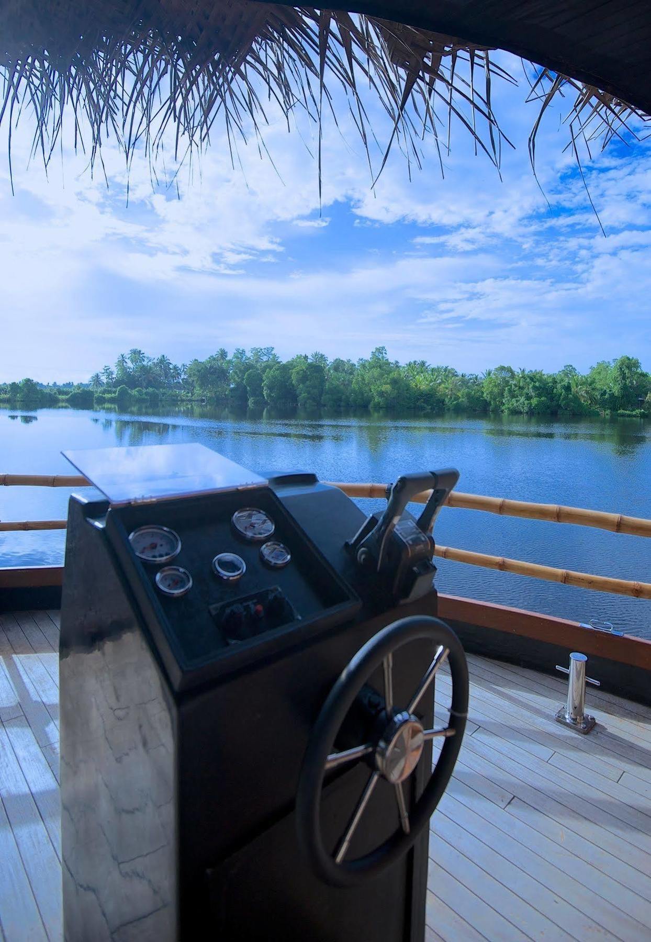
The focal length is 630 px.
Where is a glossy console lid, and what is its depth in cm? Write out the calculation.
Position in the image: (160, 472)
Edges: (64, 457), (266, 481)
Size in pixels = sqrt((266 - 64)**2 + (481 - 457)**2) = 203 px
Physical size ~ 34.9 cm
Depth = focal length * physical size / size in pixels = 630 * 34.9 / 203 = 108.3 cm
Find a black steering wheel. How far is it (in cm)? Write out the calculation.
Position in the image: (382, 748)
Edges: (330, 882), (434, 618)
Size in pixels = sqrt((434 - 330)**2 + (882 - 618)**2) = 284 px
Physical size ~ 37.1 cm
Depth = focal length * physical size / size in pixels = 630 * 37.1 / 284 = 82.3 cm
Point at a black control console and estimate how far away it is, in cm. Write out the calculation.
Position in the image: (224, 579)
Edges: (113, 547), (354, 612)
Size in pixels = sqrt((354 - 113)**2 + (612 - 547)**2) = 250 px
Physical size ~ 36.4 cm
Depth = focal length * physical size / size in pixels = 630 * 36.4 / 250 = 91.7 cm
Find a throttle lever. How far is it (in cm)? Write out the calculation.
Position in the image: (393, 515)
Edges: (367, 567), (447, 468)
Size in pixels = sqrt((447 - 367)**2 + (567 - 468)**2) = 127 px
Physical size ~ 20.3 cm
Depth = focal length * physical size / size in pixels = 630 * 20.3 / 127 = 100.7 cm
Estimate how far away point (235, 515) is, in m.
1.027
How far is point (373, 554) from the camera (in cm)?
102.2
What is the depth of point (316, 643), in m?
0.893
